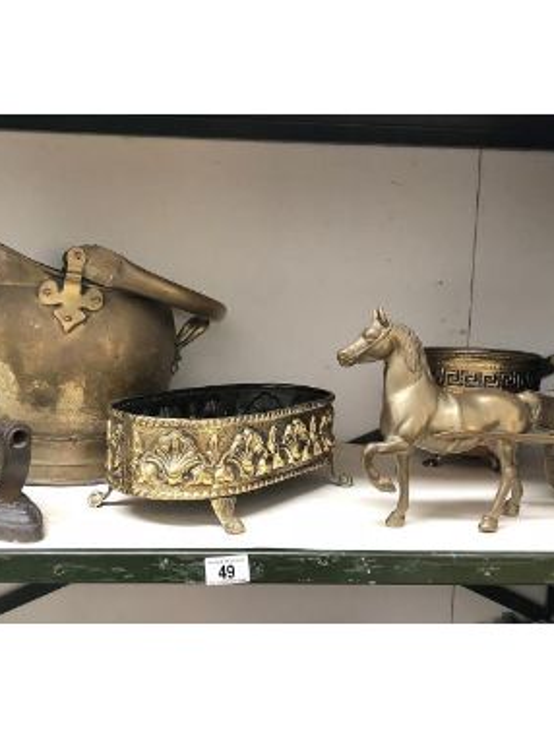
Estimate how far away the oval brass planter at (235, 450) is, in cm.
97.3
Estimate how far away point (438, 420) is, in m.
1.01
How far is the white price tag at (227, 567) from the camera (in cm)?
89.9
